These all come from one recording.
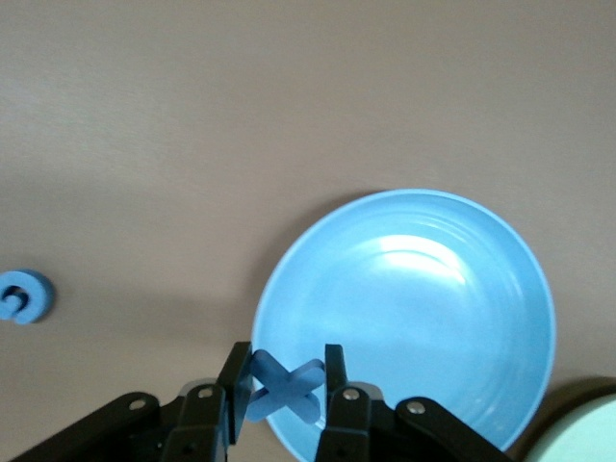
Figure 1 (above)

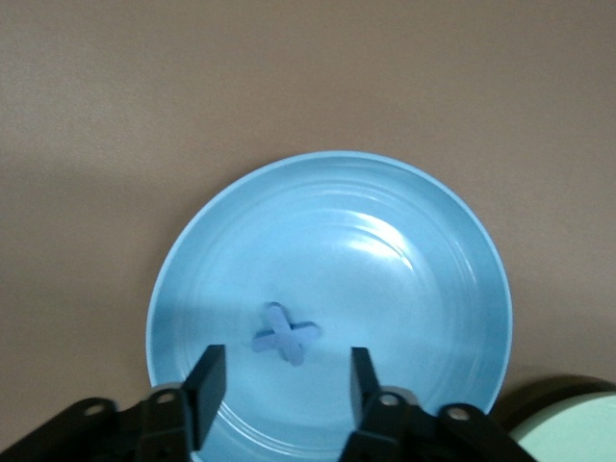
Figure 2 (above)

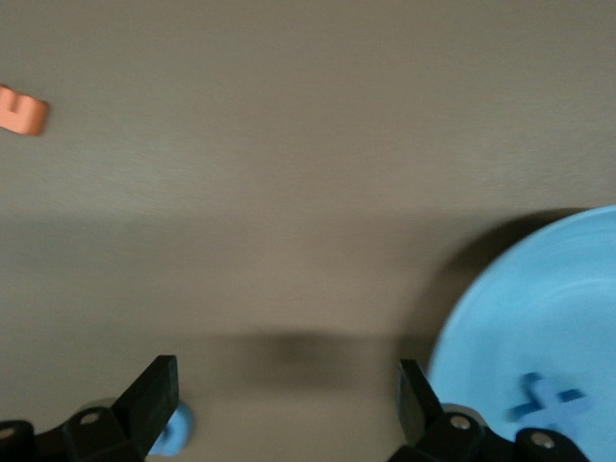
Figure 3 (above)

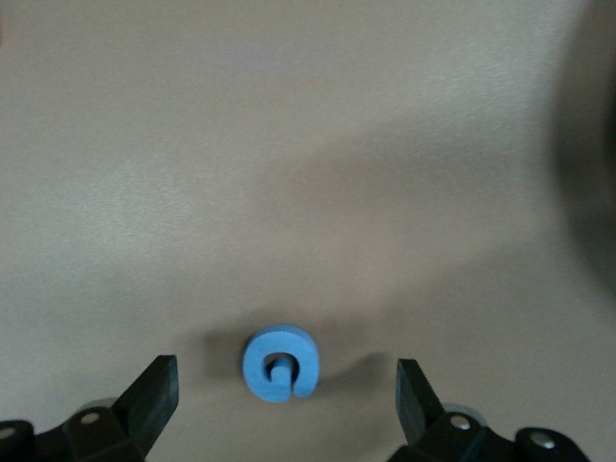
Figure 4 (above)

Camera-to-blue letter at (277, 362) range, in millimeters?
158 mm
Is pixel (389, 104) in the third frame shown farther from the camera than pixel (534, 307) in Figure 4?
yes
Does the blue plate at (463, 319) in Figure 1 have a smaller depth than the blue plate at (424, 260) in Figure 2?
no
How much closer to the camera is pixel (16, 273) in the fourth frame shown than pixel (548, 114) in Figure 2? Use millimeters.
70 mm
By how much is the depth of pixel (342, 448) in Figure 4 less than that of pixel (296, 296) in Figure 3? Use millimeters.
37 mm
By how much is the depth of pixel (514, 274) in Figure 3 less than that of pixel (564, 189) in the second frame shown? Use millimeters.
48 mm
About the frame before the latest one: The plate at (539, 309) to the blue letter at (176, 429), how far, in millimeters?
208 mm
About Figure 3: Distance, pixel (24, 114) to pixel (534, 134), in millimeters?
269 mm
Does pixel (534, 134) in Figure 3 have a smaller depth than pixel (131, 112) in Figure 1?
yes
